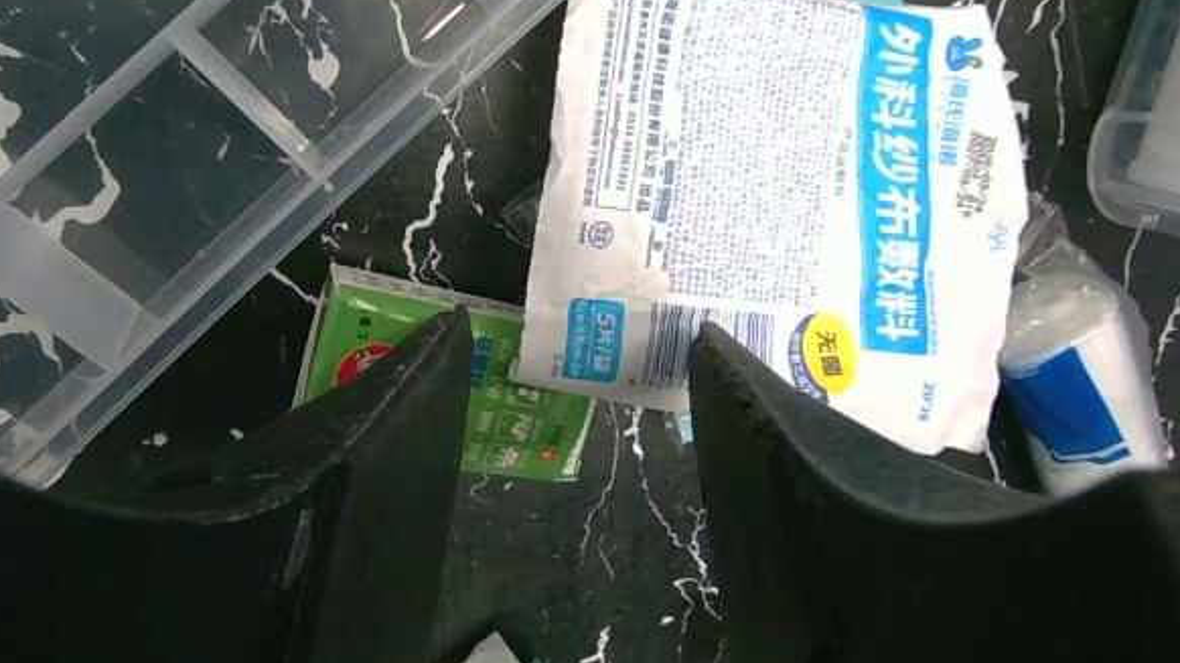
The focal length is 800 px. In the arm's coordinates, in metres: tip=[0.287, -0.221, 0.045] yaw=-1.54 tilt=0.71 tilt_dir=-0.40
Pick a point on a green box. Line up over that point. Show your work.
Green box: pixel (526, 430)
Where the gripper would land: (575, 339)
Gap right in the picture: about -0.008 m
Gap up in the picture: about -0.022 m
Picture right, in the arm's axes = (cos(yaw), sin(yaw)) = (cos(-1.54), sin(-1.54)) = (0.031, -1.000)
Picture up, in the arm's axes = (-sin(yaw), cos(yaw)) = (1.000, 0.031)
Move = gap right * picture right + gap up * picture up = -0.008 * (0.031, -1.000) + (-0.022) * (1.000, 0.031) = (-0.022, 0.007) m
New position = tip + move = (0.287, -0.221) + (-0.022, 0.007) = (0.265, -0.214) m
Distance to move = sqrt((-0.022)^2 + 0.007^2) = 0.023 m
Lined up before moving (within 0.02 m)? 0.023 >= 0.02, so no
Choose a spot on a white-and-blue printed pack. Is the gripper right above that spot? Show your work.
White-and-blue printed pack: pixel (787, 167)
Where the gripper would land: (575, 339)
Gap right in the picture: about 0.044 m
Gap up in the picture: about 0.031 m
Picture right, in the arm's axes = (cos(yaw), sin(yaw)) = (cos(-1.54), sin(-1.54)) = (0.031, -1.000)
Picture up, in the arm's axes = (-sin(yaw), cos(yaw)) = (1.000, 0.031)
Move = gap right * picture right + gap up * picture up = 0.044 * (0.031, -1.000) + 0.031 * (1.000, 0.031) = (0.032, -0.043) m
New position = tip + move = (0.287, -0.221) + (0.032, -0.043) = (0.319, -0.264) m
Distance to move = sqrt(0.032^2 + (-0.043)^2) = 0.054 m
Lined up (within 0.02 m)? 0.054 >= 0.02, so no
